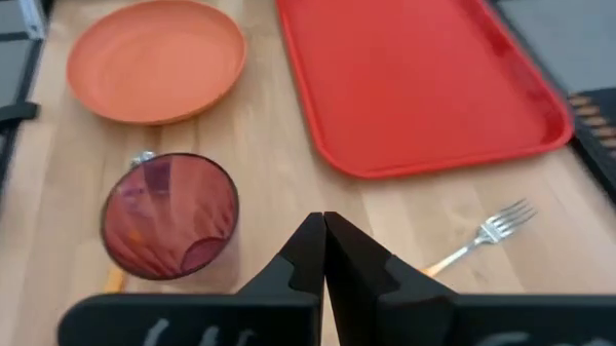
Seen through the front of a slide of this image, which side holds the dark red cup, left or right?
Left
Which side edge of the frame is the tray located at (429,99) farthest from: left or right?
Left
Which side of the frame, left or right, is free of the dark red cup?
Right
Drag the tray located at (429,99) horizontally toward the nearest side edge of the frame. Which of its sides is at the back, right or left?
Left
